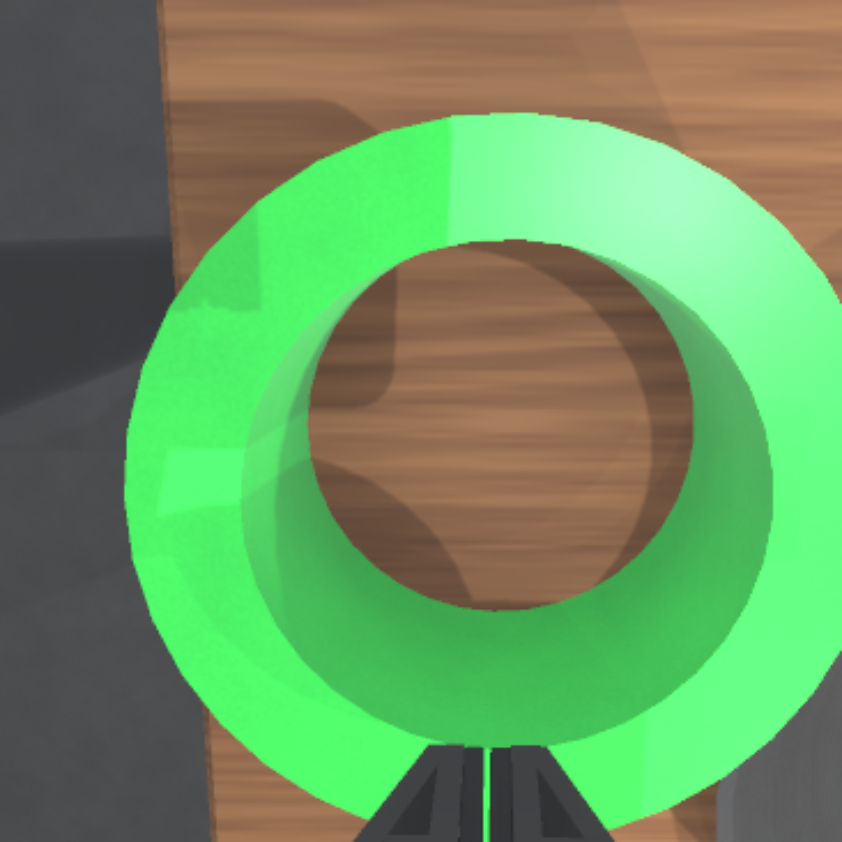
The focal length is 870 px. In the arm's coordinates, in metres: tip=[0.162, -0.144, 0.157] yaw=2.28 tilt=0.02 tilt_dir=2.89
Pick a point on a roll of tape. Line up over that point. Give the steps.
Roll of tape: pixel (578, 666)
Spot straight below the gripper: (485, 537)
Error right in the picture ≈ 0.017 m
Error up in the picture ≈ -0.014 m
Picture right, in the arm's axes = (cos(yaw), sin(yaw)) = (cos(2.28), sin(2.28)) = (-0.651, 0.759)
Picture up, in the arm's axes = (-sin(yaw), cos(yaw)) = (-0.759, -0.651)
Move = error right × picture right + error up × picture up = 0.017 × (-0.651, 0.759) + (-0.014) × (-0.759, -0.651) = (0.000, 0.022) m
Goal = tip + move = (0.162, -0.144) + (0.000, 0.022) = (0.162, -0.122) m
Distance to move = √(0.000² + 0.022²) = 0.022 m
Lined up to begin with (within 0.02 m)? 0.022 ≥ 0.02, so no
